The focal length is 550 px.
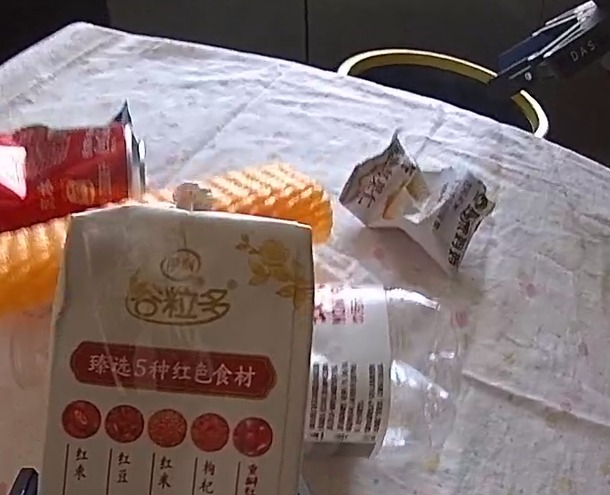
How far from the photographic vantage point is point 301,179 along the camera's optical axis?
0.24m

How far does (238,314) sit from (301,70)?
404mm

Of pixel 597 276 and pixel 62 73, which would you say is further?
pixel 62 73

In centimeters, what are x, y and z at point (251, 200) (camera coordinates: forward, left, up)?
(22.1, 2.1, 1.9)

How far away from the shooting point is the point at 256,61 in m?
0.48

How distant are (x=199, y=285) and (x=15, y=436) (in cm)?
15.1

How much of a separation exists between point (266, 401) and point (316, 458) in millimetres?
118

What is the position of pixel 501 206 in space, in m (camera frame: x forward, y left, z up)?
(0.338, -0.128, 0.030)

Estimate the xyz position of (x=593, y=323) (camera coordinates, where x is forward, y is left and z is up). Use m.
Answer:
(0.272, -0.162, -0.032)

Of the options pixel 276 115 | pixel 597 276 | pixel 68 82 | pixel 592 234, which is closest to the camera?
pixel 597 276

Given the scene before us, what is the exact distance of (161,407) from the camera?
93 millimetres

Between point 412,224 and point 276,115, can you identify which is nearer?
point 412,224

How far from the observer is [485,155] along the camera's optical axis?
15.16 inches

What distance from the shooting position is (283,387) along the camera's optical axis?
0.10m

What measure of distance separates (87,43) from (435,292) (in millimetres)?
409

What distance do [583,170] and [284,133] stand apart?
0.24m

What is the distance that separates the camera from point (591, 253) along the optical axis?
0.32 metres

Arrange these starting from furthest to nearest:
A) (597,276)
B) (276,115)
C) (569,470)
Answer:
1. (276,115)
2. (597,276)
3. (569,470)

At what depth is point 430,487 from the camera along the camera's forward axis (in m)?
0.20

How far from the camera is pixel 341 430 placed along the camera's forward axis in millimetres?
174

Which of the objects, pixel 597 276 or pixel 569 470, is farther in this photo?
pixel 597 276

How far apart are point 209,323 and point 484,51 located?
0.94m

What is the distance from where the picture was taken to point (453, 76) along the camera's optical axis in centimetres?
65.6
